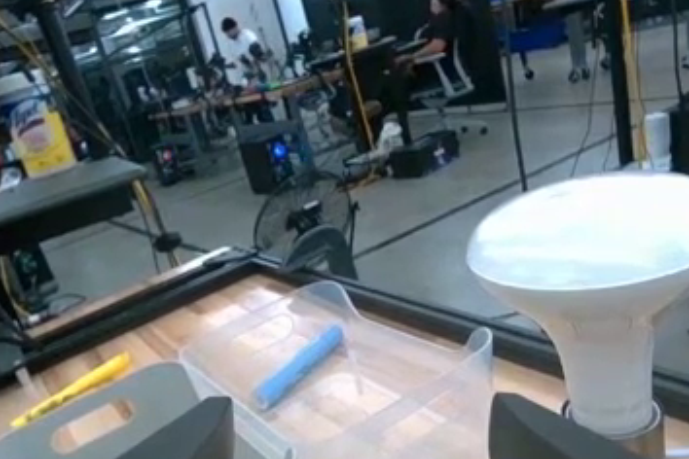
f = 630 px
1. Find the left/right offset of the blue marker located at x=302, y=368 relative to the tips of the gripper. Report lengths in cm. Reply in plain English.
It's 1.8cm left.
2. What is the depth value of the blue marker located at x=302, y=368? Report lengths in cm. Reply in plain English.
53.9cm or so.
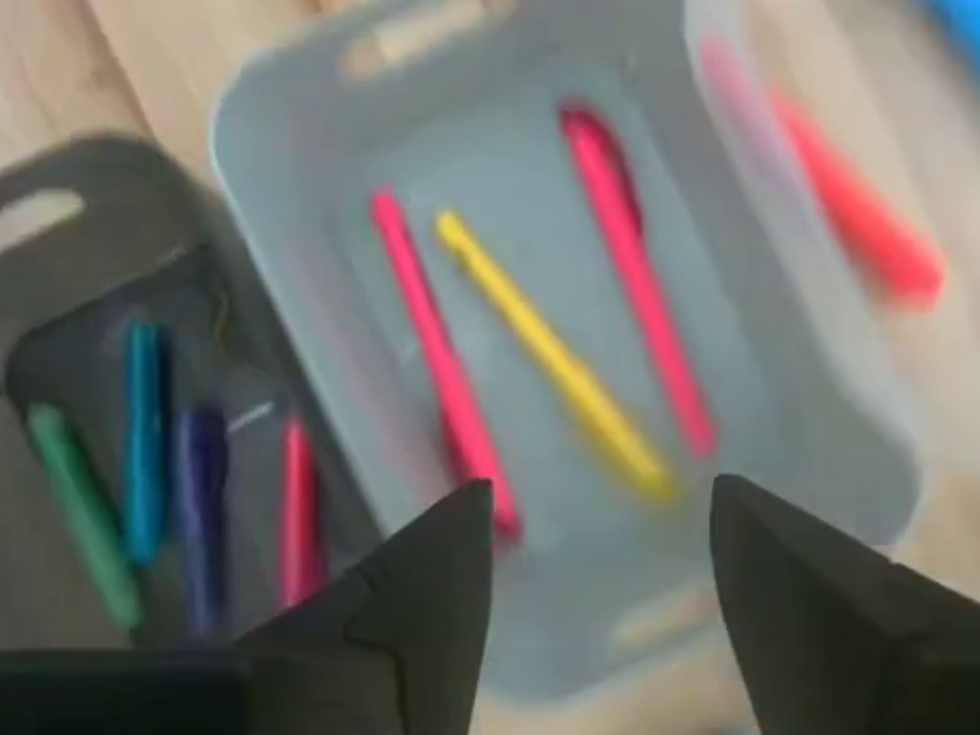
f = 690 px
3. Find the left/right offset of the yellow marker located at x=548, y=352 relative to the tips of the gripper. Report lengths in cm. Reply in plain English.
It's 0.9cm left.
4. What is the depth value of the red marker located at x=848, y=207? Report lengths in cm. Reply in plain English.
24.9cm or so.
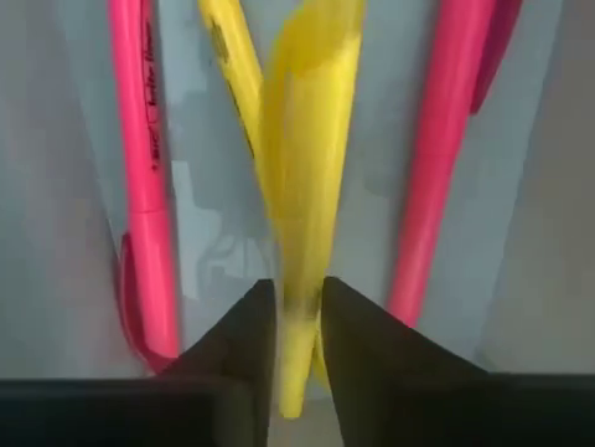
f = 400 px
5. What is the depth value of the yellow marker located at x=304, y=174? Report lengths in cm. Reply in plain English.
9.1cm or so.
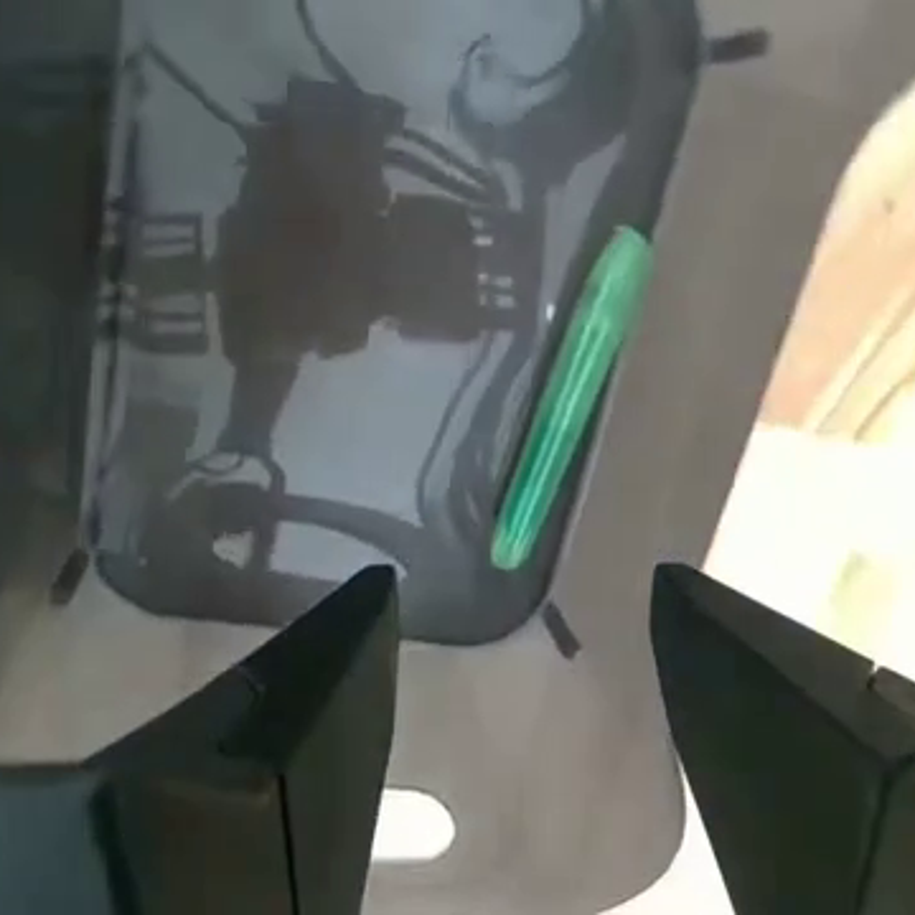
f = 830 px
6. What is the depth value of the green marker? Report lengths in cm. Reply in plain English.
19.8cm or so.
